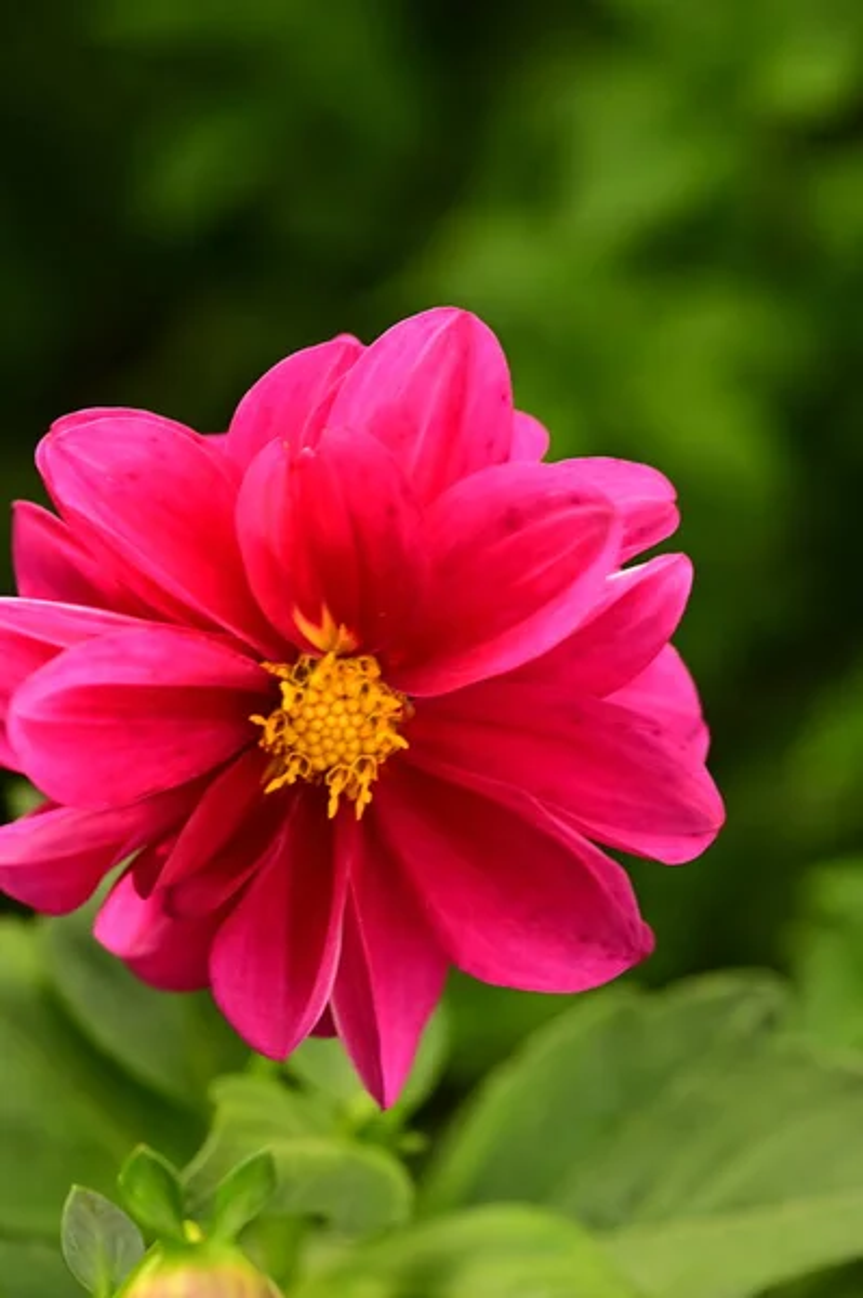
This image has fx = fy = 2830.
measured depth of the pink petal near (576, 764): 0.321 metres.
Distance (the surface at (329, 405), the flower disc florets near (332, 725)): 0.038 metres.
direct distance the surface at (686, 814)–the pink petal near (576, 764): 0.014 metres.
camera range to the flower disc florets: 0.321 metres.
